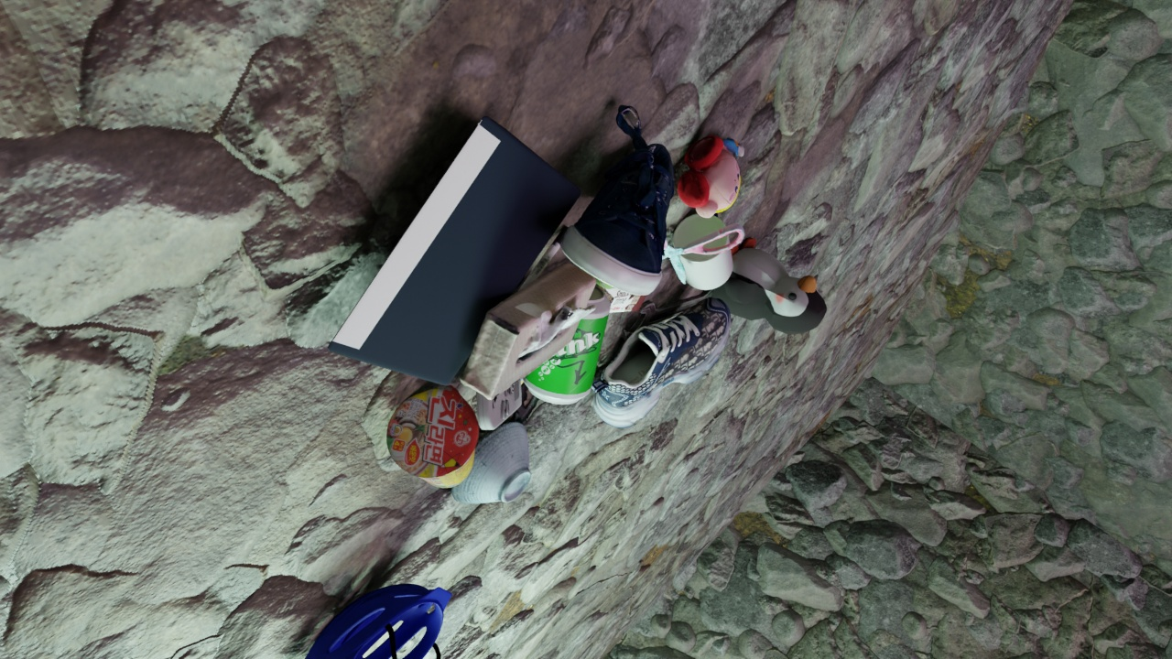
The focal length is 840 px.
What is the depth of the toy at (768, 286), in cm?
143.1
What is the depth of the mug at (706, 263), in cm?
123.7
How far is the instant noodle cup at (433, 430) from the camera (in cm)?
96.2
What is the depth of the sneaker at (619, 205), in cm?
86.0
